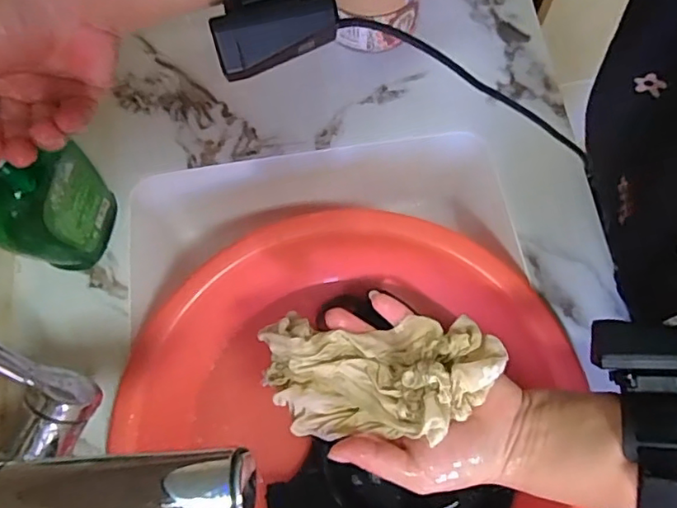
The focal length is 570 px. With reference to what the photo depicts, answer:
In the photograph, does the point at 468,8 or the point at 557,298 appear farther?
the point at 468,8

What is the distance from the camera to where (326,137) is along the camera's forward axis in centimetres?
51.6

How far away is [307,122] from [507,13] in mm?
229

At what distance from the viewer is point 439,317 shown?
1.678 ft

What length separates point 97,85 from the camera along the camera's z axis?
13.51 inches

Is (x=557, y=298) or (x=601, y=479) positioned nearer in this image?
(x=601, y=479)

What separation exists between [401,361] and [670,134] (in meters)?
0.210

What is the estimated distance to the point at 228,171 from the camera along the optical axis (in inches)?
20.49

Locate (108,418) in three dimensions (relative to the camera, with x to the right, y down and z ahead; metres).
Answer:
(-0.174, 0.125, 0.433)

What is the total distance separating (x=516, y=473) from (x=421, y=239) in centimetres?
20.3

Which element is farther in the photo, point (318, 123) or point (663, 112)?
point (318, 123)

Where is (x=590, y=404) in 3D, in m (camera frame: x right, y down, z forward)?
(0.147, 0.088, 0.328)

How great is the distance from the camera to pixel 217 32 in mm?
306

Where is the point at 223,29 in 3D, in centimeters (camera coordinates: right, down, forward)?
(-6.2, -12.0, 30.4)

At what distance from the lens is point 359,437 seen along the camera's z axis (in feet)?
1.174

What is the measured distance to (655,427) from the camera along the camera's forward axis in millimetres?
305

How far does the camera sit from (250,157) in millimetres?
512

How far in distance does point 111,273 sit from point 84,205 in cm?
6.8

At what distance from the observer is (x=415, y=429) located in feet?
1.126

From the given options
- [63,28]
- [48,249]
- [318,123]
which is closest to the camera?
[63,28]

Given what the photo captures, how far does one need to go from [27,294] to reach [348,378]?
11.14 inches

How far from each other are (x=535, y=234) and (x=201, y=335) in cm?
29.4

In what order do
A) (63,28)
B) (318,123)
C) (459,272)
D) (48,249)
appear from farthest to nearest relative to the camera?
(318,123) → (459,272) → (48,249) → (63,28)
